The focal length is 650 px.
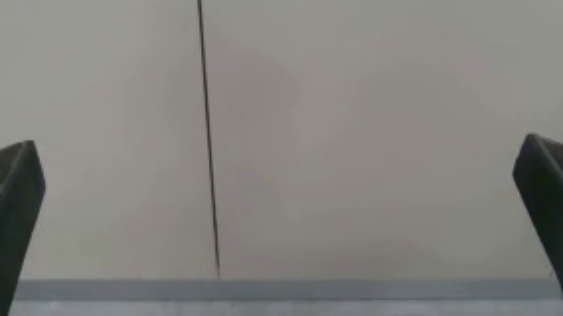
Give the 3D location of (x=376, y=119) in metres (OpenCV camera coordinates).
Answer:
(0.092, -0.036, 0.637)

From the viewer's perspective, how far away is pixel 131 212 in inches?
27.81

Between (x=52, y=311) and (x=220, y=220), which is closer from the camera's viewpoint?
(x=220, y=220)

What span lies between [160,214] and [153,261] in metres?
0.083

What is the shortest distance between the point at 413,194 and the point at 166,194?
26.9 cm

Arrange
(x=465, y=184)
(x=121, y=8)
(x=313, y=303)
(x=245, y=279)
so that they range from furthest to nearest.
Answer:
(x=313, y=303), (x=245, y=279), (x=465, y=184), (x=121, y=8)

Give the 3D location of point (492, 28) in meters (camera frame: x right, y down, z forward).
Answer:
(0.184, -0.112, 0.578)

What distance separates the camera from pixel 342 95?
61.6 cm

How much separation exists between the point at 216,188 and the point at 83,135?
15.0cm

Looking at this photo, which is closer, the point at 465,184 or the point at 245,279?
the point at 465,184

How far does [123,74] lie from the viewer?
1.936 feet

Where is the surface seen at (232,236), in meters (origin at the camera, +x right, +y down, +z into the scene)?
(-0.058, 0.092, 0.737)

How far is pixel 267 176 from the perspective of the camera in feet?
2.230

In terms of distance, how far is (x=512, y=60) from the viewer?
599 mm

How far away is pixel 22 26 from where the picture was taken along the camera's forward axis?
1.812 ft

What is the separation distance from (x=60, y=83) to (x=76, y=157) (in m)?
0.090

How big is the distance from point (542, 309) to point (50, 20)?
2.430 ft

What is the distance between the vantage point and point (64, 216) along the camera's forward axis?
27.80 inches

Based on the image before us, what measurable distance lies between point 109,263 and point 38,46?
0.990 ft

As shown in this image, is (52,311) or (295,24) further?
(52,311)

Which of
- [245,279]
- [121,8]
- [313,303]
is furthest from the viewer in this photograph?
[313,303]

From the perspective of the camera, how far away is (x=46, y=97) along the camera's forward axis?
602mm

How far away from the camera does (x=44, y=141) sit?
0.635m
